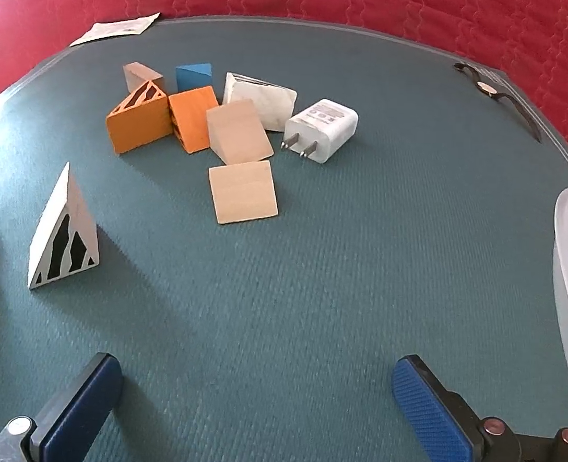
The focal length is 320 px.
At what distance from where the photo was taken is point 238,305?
127 millimetres

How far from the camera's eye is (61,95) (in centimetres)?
26.7

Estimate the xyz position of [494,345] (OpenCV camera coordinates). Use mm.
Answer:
(100, 50, 120)

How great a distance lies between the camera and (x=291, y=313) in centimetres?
12.7

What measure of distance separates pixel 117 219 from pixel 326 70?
0.840 feet

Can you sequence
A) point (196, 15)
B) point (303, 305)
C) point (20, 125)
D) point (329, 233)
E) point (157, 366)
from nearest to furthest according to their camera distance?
point (157, 366) < point (303, 305) < point (329, 233) < point (20, 125) < point (196, 15)

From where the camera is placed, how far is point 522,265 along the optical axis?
0.154 metres

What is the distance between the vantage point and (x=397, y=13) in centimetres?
43.5

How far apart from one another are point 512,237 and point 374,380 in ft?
0.451

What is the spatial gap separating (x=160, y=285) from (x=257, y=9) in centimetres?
52.6

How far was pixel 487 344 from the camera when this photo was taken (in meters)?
0.121

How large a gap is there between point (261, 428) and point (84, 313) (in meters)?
0.089

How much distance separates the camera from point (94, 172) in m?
0.179

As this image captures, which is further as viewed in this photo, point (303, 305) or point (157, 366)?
point (303, 305)

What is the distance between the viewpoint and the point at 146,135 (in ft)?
0.644

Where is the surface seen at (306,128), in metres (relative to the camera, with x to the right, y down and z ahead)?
(0.014, -0.060, 0.184)
